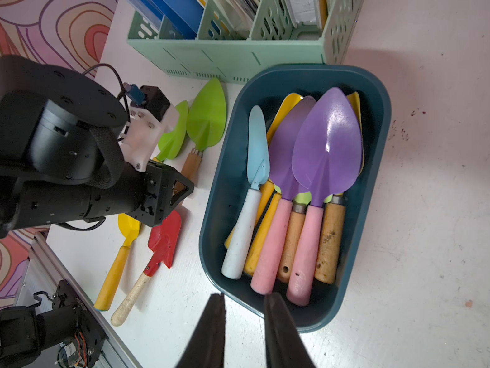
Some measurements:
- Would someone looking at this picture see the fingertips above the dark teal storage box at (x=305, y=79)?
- No.
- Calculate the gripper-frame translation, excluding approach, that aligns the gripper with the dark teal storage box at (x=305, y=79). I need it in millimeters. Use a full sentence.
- Lining up the fingers on the dark teal storage box means moving them 61 mm right and 83 mm up.
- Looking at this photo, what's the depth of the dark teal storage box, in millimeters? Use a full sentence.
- The z-distance from the camera to the dark teal storage box is 232 mm.
